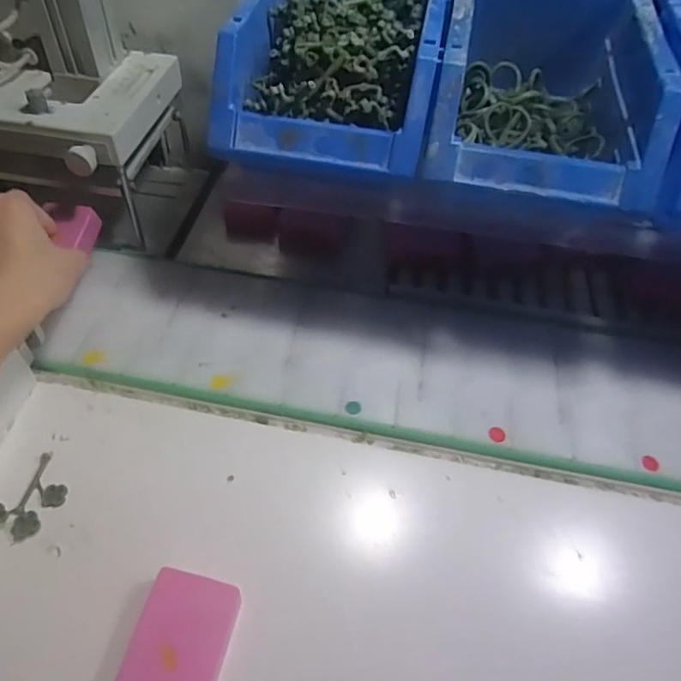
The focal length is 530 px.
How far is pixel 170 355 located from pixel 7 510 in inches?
5.43

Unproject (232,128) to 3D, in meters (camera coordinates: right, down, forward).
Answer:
(-0.064, -0.125, 0.309)

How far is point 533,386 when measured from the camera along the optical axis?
38.3 centimetres

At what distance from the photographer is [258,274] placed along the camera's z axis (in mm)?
439

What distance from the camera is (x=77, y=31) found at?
382mm

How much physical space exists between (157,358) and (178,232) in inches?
5.71

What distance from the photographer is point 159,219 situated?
471 millimetres

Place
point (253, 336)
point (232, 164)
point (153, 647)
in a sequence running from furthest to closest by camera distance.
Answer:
point (253, 336) > point (232, 164) > point (153, 647)

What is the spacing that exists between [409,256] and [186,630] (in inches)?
12.53

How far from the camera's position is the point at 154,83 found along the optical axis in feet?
1.351

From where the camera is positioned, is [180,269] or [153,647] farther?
[180,269]

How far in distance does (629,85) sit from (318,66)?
0.186 m

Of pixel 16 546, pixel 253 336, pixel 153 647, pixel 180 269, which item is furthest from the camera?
pixel 180 269

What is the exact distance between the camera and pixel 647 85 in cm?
30.5

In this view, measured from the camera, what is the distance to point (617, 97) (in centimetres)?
34.1

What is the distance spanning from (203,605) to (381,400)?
16.8 cm

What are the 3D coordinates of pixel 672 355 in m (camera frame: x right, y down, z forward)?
(0.243, 0.011, 0.409)

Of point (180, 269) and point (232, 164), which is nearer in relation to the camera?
point (232, 164)

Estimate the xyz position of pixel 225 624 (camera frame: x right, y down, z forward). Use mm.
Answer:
(-59, 144, 264)

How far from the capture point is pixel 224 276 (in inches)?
16.96

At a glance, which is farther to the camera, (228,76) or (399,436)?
(399,436)

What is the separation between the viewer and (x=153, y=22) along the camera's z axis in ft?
1.485

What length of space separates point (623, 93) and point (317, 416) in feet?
0.902
